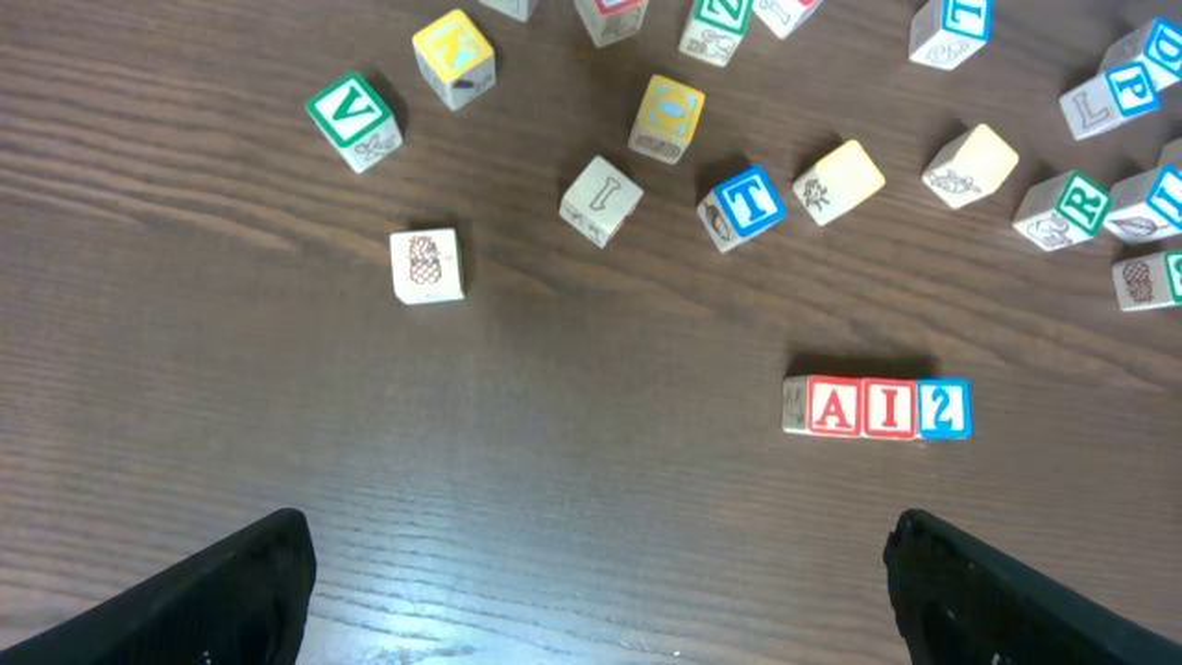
To reach the pineapple-picture block at (425, 250), which way would the plain block at (843, 178) need to slide across the image, right or left?
Answer:
left
Is the pineapple-picture block at (425, 250) too wide to be grasped by fingers that can open only to 10 mm?
Answer:
Yep
